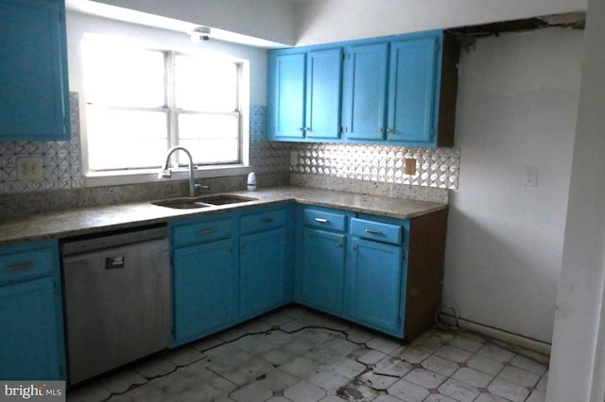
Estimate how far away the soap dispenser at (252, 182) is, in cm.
399.8
